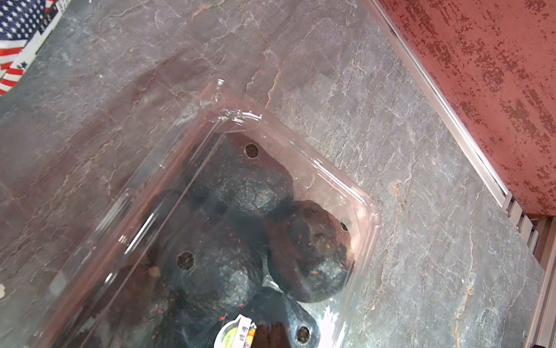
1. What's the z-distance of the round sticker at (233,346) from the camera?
about 12.4 centimetres
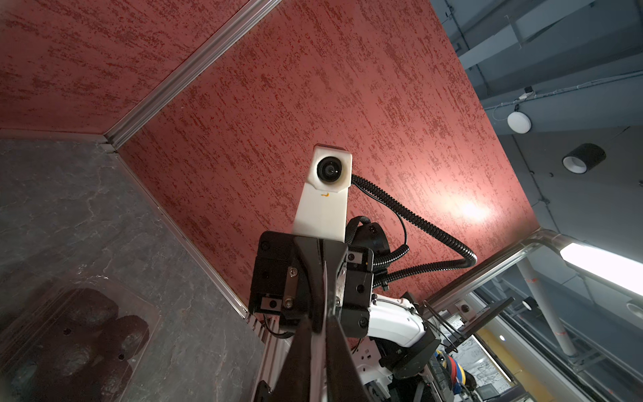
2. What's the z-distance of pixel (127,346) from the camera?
about 32.3 centimetres
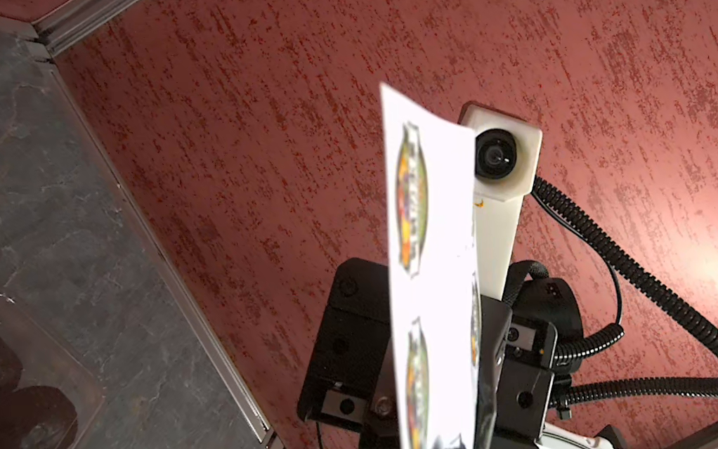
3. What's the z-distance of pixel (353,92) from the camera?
about 71.6 centimetres
